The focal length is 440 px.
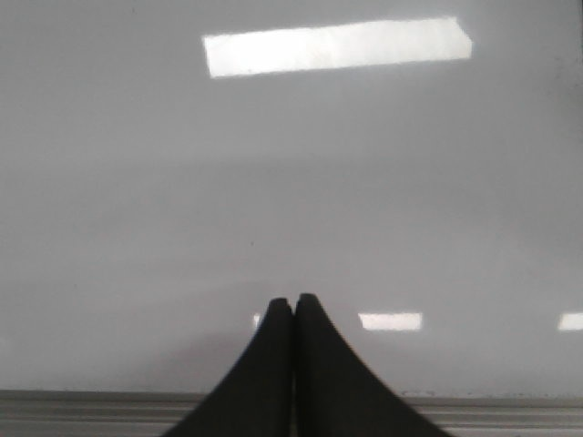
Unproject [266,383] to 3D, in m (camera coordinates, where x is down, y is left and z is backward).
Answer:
(0.029, 0.005, -0.075)

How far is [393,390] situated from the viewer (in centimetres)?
19.5

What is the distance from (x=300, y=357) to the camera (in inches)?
3.60

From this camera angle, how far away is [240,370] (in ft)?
0.26

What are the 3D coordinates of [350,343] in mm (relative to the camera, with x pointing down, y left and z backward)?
(57, -23, -190)

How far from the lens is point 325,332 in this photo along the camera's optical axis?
3.64 inches

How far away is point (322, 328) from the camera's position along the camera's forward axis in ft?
0.31

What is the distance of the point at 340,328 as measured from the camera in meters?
0.19

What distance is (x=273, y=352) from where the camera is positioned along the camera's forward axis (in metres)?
0.09

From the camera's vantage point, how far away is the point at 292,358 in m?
0.09

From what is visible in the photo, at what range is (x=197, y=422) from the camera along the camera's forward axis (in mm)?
64

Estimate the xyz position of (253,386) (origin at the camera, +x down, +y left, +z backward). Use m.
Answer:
(0.029, 0.007, -0.074)
